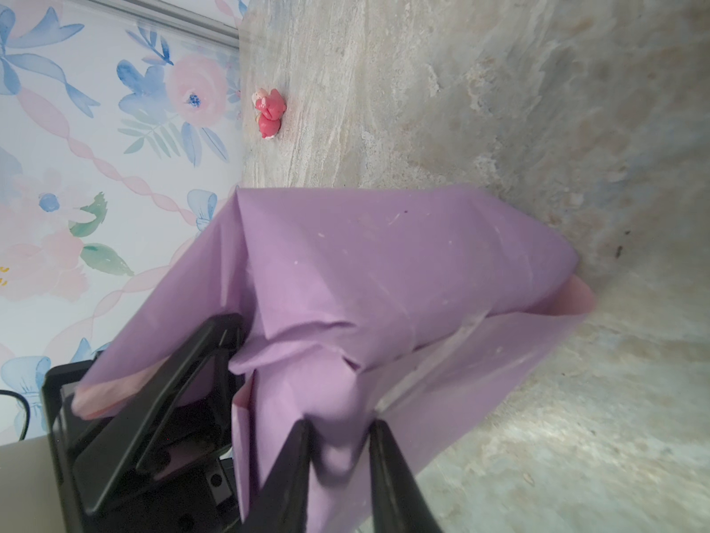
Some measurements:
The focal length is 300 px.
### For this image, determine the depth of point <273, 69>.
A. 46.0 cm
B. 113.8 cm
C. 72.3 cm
A

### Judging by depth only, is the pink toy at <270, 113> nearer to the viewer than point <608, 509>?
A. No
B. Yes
A

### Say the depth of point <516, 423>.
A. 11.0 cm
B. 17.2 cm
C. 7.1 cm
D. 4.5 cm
B

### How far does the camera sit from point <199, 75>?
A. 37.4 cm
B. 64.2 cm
B

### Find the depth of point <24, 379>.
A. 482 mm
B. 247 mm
A

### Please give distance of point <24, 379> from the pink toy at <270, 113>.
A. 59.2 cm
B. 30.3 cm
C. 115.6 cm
A

